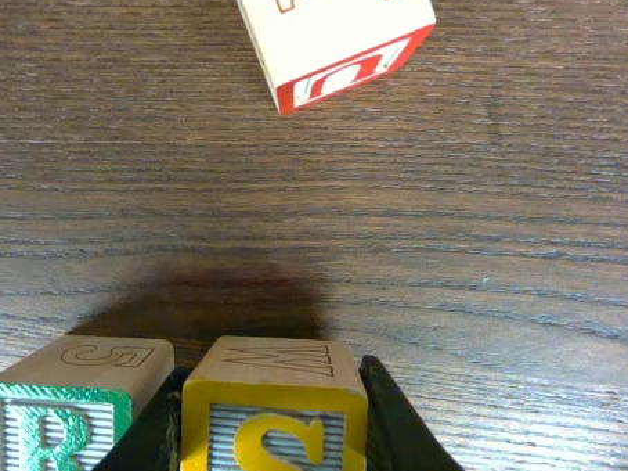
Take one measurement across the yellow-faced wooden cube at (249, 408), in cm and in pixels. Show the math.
Physical size: about 3.2 cm
Opposite edges: (183, 408), (367, 408)
Apparent size = 367 - 183 = 184 px
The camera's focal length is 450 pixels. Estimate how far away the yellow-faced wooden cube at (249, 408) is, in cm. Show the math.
Distance = focal length * physical size / apparent size = 450 * 3.2 / 184 = 7.8 cm
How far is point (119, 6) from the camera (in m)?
0.113
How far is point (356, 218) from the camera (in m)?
0.112
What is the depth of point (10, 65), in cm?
11.6
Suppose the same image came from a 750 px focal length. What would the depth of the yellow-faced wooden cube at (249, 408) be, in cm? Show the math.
Distance = focal length * physical size / apparent size = 750 * 3.2 / 184 = 13.0 cm
